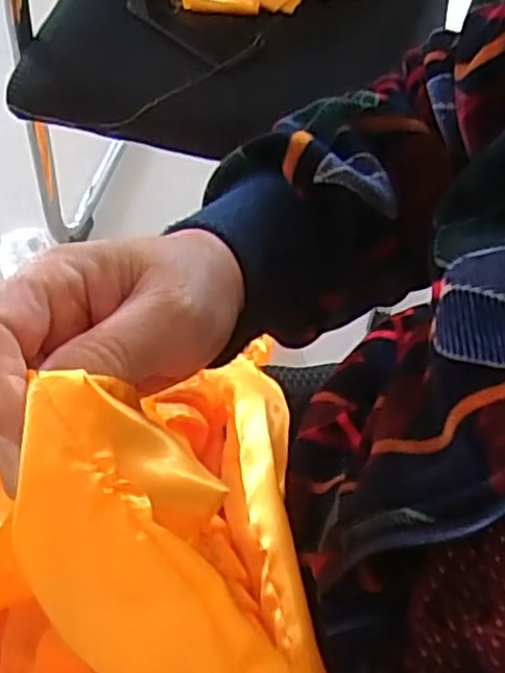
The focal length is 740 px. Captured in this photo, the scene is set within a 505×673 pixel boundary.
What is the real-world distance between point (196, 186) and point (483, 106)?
0.897 m

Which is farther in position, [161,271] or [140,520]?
[161,271]

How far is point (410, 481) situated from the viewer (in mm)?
257

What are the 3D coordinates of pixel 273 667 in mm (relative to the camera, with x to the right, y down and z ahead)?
(6, 92, 205)

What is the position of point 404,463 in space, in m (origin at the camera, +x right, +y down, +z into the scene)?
(0.055, 0.046, 0.268)

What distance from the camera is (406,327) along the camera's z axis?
17.00 inches

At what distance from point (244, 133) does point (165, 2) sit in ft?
0.625

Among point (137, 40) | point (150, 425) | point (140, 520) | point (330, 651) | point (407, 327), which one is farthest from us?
point (137, 40)

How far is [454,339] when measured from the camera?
25.9 cm

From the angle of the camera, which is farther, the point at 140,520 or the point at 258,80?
the point at 258,80

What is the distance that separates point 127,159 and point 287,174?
0.927 metres

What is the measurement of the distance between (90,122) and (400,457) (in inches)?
26.16

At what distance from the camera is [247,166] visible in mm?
317

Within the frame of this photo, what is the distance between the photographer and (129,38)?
2.699ft

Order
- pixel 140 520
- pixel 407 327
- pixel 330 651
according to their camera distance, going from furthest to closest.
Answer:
pixel 407 327
pixel 330 651
pixel 140 520

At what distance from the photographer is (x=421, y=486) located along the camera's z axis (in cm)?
24.9

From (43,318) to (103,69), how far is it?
2.252 ft

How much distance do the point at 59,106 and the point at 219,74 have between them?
182 mm

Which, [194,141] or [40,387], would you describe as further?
[194,141]

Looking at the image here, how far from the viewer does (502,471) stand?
214 mm

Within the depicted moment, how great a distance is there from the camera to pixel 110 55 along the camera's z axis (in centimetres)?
82.7

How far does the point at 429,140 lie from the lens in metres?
0.343

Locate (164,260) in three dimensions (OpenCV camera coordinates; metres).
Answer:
(-0.030, -0.026, 0.247)
